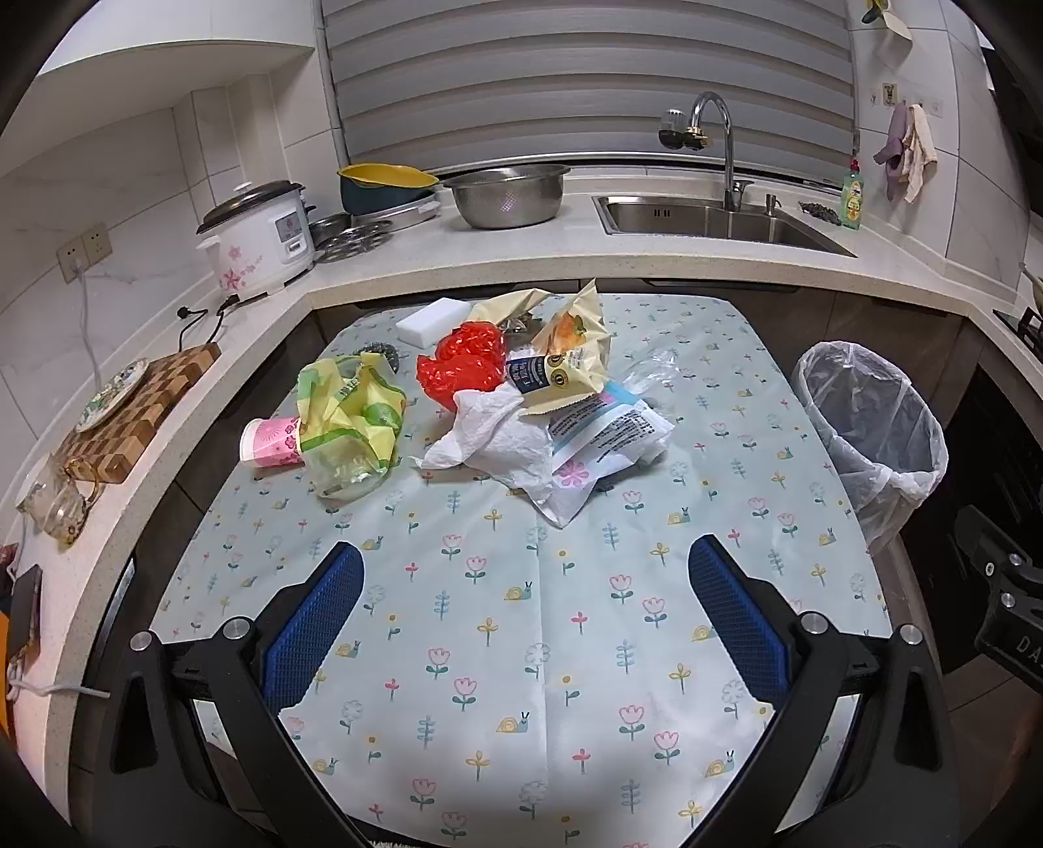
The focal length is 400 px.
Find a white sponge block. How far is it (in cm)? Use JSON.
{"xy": [434, 319], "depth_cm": 55.7}
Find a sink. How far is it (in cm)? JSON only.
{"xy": [705, 218], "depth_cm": 92.2}
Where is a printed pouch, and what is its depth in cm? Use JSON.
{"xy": [607, 437], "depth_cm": 31.0}
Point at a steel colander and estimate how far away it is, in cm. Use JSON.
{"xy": [506, 196], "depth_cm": 69.5}
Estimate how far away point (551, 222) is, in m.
0.766
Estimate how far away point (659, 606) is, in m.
0.245
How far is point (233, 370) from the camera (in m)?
0.477
